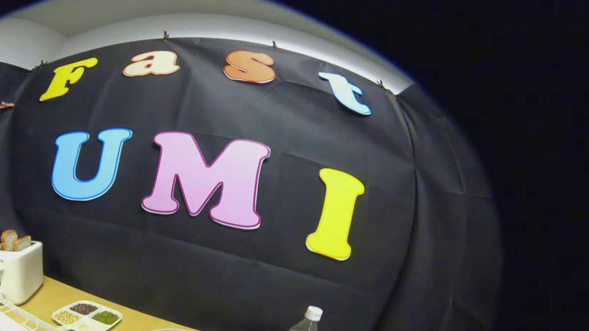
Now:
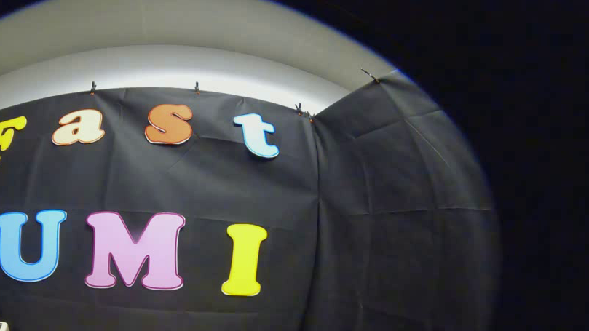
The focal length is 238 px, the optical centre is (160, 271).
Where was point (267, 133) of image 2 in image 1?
[356, 93]
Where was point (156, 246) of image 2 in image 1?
[232, 174]
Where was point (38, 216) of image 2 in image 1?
[101, 135]
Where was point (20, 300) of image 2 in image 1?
[66, 222]
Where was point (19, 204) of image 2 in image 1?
[82, 125]
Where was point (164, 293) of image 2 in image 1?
[235, 232]
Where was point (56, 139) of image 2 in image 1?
[127, 71]
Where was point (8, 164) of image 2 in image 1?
[75, 94]
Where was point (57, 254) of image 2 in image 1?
[115, 171]
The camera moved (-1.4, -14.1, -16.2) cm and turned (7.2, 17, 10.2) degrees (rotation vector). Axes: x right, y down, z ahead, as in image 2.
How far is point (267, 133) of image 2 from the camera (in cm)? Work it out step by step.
Match in image 1: (356, 93)
Lens distortion: too large to triangulate
Depth by eye ≈ 77.6 cm
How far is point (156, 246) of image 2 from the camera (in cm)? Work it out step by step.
Match in image 1: (232, 174)
Lens distortion: too large to triangulate
Depth by eye ≈ 79.7 cm
